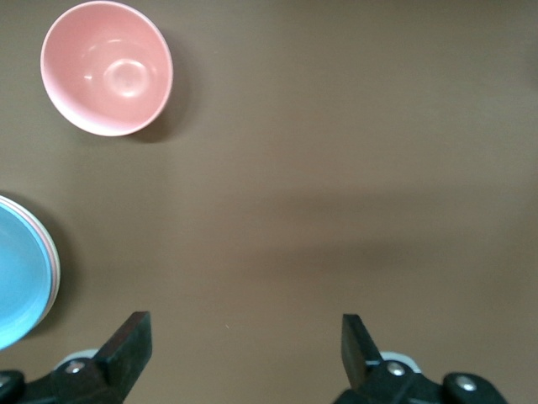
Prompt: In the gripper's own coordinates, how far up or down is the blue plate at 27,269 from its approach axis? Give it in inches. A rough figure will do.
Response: down by 2 in

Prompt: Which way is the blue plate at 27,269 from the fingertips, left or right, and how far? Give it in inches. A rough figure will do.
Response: left by 12 in

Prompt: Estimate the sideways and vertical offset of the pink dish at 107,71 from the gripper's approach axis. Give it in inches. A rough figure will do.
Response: left by 7 in, up by 7 in

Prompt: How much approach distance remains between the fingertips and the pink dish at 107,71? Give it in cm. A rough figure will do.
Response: 24 cm

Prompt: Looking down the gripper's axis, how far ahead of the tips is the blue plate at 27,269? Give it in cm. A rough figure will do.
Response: 25 cm

